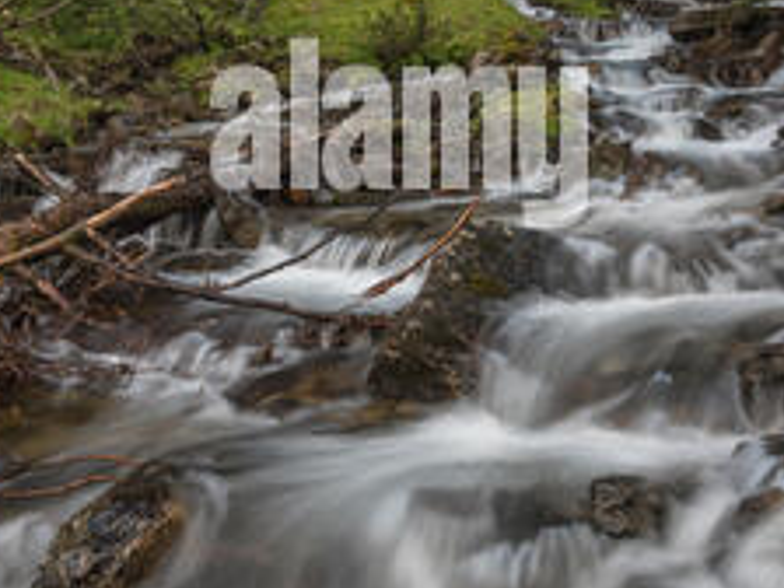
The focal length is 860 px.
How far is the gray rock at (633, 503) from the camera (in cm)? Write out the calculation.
Opposite edges: (588, 506), (668, 506)
Actual size: about 35.9 cm
Apparent size = 668 - 588 = 80 px
Depth = focal length * actual size / apparent size = 860 * 35.9 / 80 = 385.9 cm
